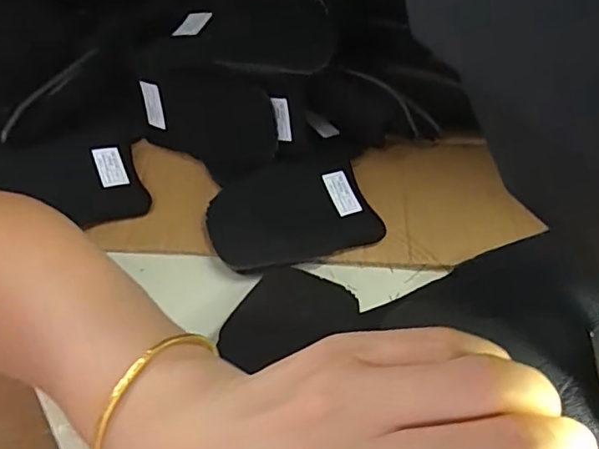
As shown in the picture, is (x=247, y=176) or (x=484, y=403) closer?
(x=484, y=403)

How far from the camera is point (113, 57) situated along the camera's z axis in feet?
1.515

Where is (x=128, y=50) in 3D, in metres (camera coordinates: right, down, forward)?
(-0.134, -0.137, 0.454)

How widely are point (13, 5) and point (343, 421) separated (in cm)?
51.3

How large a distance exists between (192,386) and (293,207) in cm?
26.3

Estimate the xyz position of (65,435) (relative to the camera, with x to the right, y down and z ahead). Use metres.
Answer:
(-0.149, 0.135, 0.372)

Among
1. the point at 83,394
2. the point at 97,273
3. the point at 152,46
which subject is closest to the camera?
the point at 83,394

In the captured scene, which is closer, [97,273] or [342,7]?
[97,273]

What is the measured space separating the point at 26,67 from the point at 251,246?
0.271 meters

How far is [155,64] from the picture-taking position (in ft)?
1.520

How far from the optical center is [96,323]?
0.263 meters

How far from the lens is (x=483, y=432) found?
0.140 metres

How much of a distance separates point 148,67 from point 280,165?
132 mm

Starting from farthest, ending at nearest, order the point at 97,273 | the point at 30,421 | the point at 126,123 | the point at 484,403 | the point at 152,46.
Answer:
the point at 30,421, the point at 126,123, the point at 152,46, the point at 97,273, the point at 484,403

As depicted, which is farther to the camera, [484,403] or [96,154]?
[96,154]

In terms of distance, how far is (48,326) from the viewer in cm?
26.4

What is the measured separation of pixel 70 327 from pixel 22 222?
2.82 inches

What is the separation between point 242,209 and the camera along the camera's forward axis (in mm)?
454

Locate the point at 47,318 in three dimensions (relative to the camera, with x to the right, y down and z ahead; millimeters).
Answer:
(-115, 43, 266)

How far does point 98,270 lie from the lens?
281mm

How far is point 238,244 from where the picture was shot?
442 mm

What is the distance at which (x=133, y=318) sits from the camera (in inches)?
10.36

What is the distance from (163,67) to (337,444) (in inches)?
15.23
